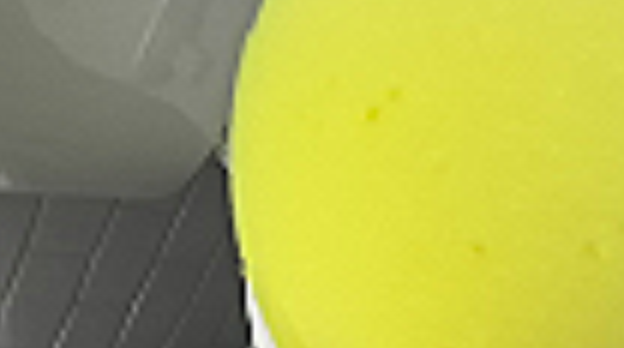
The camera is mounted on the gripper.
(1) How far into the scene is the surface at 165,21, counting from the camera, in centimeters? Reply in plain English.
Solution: Looking through the camera, the surface at 165,21 is about 34.8 cm away.
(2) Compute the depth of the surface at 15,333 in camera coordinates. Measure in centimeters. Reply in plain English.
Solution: Relative to the camera, the surface at 15,333 sits at a depth of 65.9 cm.
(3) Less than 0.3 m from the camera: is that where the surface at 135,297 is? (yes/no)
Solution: no
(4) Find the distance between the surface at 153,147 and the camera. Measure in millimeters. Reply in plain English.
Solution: The range from the camera to the surface at 153,147 is 394 mm.
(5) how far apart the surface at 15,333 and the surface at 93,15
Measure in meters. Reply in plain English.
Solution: In the real scene, the surface at 15,333 and the surface at 93,15 are separated by 0.510 m, point to point.
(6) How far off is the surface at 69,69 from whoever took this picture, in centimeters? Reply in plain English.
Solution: The estimated depth of the surface at 69,69 from the camera is 33.6 cm.
